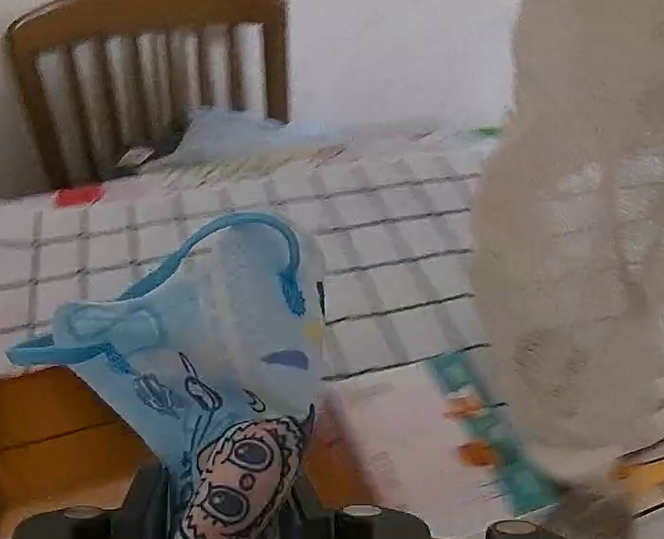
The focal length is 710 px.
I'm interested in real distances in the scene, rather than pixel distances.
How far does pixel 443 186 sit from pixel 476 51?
0.91 m

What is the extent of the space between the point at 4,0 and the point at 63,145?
28.1 cm

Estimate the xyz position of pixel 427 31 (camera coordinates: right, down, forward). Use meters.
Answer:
(0.197, -0.463, 1.323)

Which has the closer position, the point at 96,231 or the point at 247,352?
the point at 247,352

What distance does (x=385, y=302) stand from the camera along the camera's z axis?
0.47 meters

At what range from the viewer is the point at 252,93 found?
115.1cm

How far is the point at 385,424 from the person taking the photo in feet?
1.19

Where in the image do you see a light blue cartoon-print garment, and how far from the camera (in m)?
(219, 361), 0.126 m

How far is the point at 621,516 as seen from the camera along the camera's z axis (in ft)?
1.08

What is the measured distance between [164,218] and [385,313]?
0.20 m

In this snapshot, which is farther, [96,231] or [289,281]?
[96,231]

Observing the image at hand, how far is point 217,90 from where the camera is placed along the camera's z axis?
45.37 inches

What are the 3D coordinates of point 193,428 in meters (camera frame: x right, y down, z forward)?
(-0.025, 0.029, 0.124)

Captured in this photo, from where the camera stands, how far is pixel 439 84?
1.41 m

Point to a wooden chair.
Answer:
(153, 69)

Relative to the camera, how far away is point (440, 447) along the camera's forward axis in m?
0.35

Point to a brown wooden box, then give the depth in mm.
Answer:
[21, 447], 350 mm

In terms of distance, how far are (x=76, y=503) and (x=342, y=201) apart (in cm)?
31.6

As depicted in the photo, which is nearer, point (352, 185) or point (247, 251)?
point (247, 251)

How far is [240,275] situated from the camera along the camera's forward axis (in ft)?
0.43
